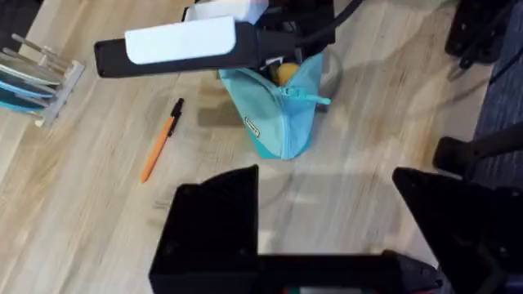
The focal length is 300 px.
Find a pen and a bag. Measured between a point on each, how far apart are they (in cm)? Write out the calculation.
Pen: pixel (159, 142), depth ≈ 46.9 cm
Bag: pixel (278, 110), depth ≈ 37.4 cm
Gap across the image ≈ 18.5 cm
Depth gap = 46.9 - 37.4 = 9.5 cm
Straight-line distance = √(gap across the image² + depth gap²) = √(18.5² + 9.5²) = 20.8 cm
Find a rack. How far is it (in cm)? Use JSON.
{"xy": [64, 92], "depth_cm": 50.5}
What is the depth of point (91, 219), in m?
0.469
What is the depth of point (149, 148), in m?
0.476
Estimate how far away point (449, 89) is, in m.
0.428
